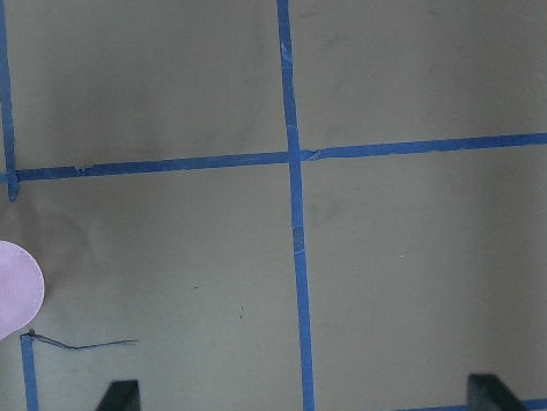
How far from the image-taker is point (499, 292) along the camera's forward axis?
19.22 inches

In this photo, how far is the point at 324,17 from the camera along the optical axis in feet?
1.52

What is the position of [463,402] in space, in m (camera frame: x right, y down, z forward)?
(0.172, 0.178, 0.495)

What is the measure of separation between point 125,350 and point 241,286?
11.8cm

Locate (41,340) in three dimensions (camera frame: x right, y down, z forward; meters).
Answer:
(-0.206, 0.120, 0.475)

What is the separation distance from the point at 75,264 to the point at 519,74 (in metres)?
0.42

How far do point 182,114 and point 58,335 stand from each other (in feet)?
0.74

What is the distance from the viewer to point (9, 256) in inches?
17.24

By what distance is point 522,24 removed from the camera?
1.541 feet

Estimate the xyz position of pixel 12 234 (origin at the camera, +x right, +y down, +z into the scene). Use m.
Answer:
(-0.229, 0.025, 0.466)

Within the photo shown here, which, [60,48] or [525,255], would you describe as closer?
[60,48]

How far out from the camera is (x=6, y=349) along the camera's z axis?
0.47 metres

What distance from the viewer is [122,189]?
1.531ft

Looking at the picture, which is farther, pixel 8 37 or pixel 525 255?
pixel 525 255

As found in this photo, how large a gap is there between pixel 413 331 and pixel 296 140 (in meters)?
0.20

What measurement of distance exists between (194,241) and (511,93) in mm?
307

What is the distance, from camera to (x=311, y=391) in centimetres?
48.8

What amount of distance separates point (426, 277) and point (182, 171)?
236mm

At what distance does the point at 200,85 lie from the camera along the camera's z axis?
46.3cm

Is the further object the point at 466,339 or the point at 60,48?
the point at 466,339

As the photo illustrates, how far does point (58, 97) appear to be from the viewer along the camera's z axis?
0.46 meters
